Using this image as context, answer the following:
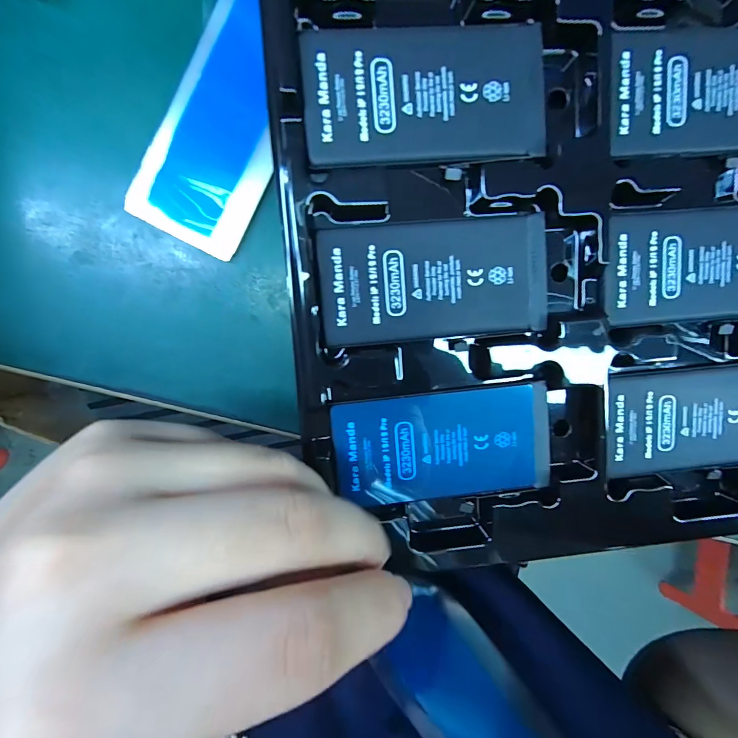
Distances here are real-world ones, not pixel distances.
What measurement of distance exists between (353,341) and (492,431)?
66 millimetres

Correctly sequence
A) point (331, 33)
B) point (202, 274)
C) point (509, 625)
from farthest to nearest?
point (202, 274) → point (509, 625) → point (331, 33)

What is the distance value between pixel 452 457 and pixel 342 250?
89 millimetres

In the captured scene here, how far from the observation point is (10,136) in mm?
228

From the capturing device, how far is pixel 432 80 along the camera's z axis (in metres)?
0.131

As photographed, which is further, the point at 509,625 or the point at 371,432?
the point at 509,625

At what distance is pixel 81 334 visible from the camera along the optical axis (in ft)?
0.799

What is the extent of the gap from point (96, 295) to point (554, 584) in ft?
5.240

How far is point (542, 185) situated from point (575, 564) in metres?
1.513

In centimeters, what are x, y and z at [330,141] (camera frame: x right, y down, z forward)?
(-1.3, -7.9, 13.0)

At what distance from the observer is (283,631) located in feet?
0.232

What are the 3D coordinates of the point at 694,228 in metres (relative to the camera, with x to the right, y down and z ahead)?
(0.127, -0.055, 0.146)

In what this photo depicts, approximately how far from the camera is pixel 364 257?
0.136 meters

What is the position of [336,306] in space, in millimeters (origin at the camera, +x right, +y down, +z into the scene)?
(-12, -23, 138)

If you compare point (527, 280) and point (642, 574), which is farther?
point (642, 574)

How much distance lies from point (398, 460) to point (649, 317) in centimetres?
11.4

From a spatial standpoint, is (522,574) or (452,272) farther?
(522,574)

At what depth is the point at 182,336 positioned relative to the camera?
0.244m

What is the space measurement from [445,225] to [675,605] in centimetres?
139.2

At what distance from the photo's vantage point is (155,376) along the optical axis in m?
0.245

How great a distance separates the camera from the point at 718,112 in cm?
14.1

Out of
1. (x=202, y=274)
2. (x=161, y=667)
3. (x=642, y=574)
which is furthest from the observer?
(x=642, y=574)

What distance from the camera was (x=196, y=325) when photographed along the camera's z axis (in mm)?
243
